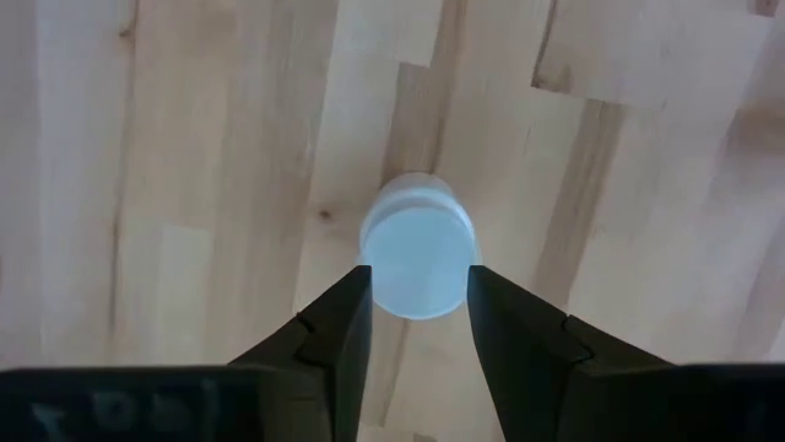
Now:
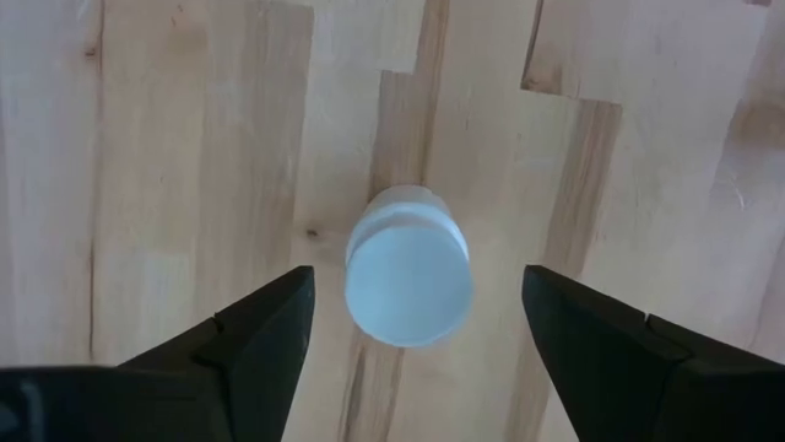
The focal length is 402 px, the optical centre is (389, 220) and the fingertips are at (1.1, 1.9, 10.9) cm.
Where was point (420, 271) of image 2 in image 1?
[430, 251]
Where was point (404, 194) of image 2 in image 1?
[415, 182]
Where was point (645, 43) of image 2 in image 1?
[652, 48]
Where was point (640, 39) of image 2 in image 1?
[648, 44]
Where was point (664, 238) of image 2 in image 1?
[660, 234]
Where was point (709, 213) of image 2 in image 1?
[705, 213]
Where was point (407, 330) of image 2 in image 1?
[417, 305]
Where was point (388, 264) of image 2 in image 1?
[401, 246]
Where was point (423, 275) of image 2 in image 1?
[433, 254]
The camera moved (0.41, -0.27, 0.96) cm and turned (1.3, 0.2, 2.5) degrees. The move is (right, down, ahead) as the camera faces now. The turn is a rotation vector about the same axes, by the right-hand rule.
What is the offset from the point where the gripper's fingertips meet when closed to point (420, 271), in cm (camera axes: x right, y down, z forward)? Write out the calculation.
In image 1: (430, 251)
Lens distortion: small
Corrected for the turn = (430, 251) rotated by (-1.3, -0.2, -2.5) degrees = (430, 258)
Disparity in y = 258 - 271 = -13 px
Pixels from centre = 258 - 220 = 38 px
Depth = (focal length * move down - pixels from centre * move ahead) / disparity = (402 * (-0.27) - 38 * 0.96) / (-13) = (-108.54 - 36.48) / (-13) = -145.02 / (-13) = 11.2 cm
Right of the camera = (x - centre x) * depth / focal length = (420 - 389) * 11.2 / 402 = 0.9 cm
Down from the camera = (y - centre y) * depth / focal length = (271 - 220) * 11.2 / 402 = 1.4 cm
From the fingertips = (right, down, depth) - fingertips = (0.9, 1.4, 11.2) - (1.1, 1.9, 10.9) = (-0.2, -0.5, 0.3) cm
Would closing now pinch that exact spot? yes
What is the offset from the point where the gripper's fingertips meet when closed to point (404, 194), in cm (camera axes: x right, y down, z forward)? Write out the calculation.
In image 1: (415, 182)
Lens distortion: small
Corrected for the turn = (415, 182) rotated by (-1.3, -0.2, -2.5) degrees = (412, 190)
Disparity in x = 412 - 404 = 8 px, too small to triangulate
Depth by eye ~ 14.9 cm
Right of the camera = (x - centre x) * depth / focal length = (404 - 389) * 14.9 / 402 = 0.6 cm
Down from the camera = (y - centre y) * depth / focal length = (194 - 220) * 14.9 / 402 = -1.0 cm
From the fingertips = (right, down, depth) - fingertips = (0.6, -1.0, 14.9) - (1.1, 1.9, 10.9) = (-0.5, -2.9, 4.0) cm
Would closing now pinch that exact spot? no
